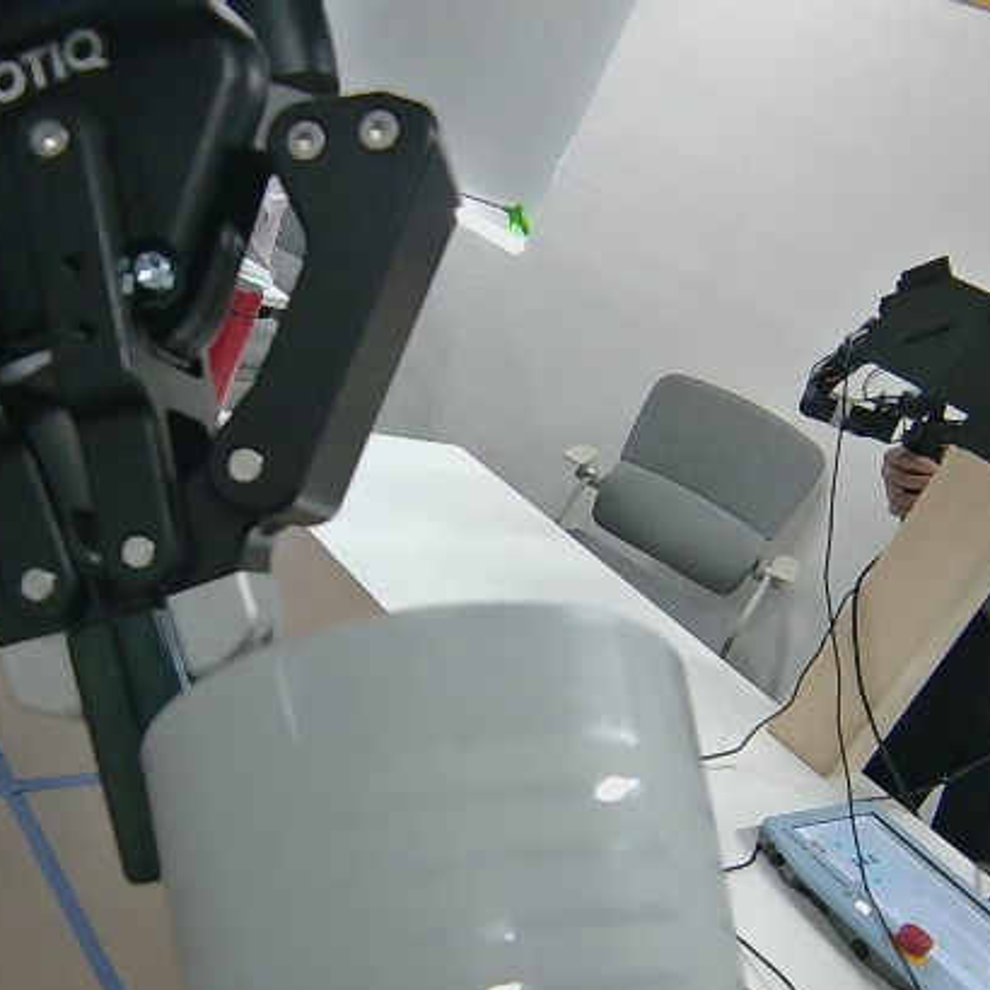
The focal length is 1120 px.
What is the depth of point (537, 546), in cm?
159.6
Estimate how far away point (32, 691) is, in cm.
17.8
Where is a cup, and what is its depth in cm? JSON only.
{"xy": [462, 918], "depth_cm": 12.7}
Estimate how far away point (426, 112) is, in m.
0.160
